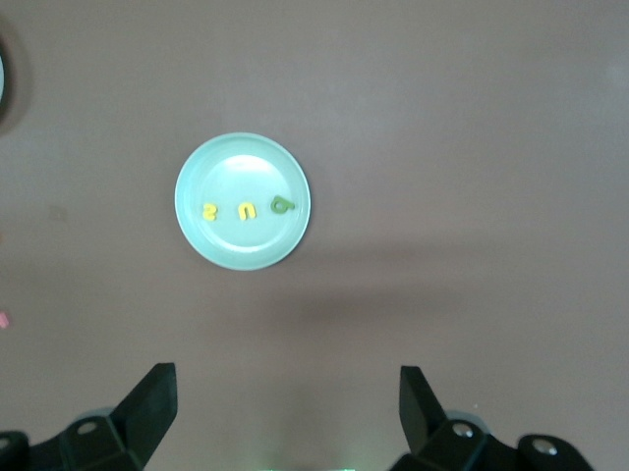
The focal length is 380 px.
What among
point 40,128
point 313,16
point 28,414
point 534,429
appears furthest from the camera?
point 28,414

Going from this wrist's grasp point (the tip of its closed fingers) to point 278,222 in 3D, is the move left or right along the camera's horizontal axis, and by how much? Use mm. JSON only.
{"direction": "left", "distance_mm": 47}

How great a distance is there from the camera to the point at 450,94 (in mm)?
535

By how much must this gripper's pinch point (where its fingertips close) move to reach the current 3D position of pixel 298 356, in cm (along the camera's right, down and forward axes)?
(-1.9, 13.3, 44.9)

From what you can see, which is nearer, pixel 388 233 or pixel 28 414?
pixel 388 233

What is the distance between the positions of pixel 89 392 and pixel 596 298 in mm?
833

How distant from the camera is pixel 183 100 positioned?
555 mm

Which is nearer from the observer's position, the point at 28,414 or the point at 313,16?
the point at 313,16

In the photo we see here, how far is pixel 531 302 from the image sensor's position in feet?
1.898

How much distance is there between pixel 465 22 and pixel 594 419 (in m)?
0.642

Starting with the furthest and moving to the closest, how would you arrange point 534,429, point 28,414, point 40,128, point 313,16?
point 28,414 > point 534,429 > point 40,128 > point 313,16

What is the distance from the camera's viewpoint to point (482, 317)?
1.921 feet

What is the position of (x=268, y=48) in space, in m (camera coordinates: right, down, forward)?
(-0.068, -0.268, 0.537)

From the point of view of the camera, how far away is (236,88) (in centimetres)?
54.8

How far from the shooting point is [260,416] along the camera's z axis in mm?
634

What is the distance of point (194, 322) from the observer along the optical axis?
0.612 m

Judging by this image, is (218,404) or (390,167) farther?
(218,404)

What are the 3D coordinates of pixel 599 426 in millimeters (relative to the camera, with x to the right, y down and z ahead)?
(453, 305, 606)

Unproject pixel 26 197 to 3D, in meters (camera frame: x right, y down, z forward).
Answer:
(-0.456, -0.062, 0.591)

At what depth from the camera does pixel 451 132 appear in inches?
21.38

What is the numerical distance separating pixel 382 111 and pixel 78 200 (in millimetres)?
484

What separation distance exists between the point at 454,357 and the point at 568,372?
0.180 metres

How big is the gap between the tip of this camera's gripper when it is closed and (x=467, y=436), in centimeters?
8.1

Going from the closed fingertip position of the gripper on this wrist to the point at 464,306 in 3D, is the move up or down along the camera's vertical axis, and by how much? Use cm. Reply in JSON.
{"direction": "down", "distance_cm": 4.8}

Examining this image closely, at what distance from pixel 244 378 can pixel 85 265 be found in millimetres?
314

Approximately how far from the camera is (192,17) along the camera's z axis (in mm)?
534

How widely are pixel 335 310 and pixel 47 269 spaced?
1.540 feet
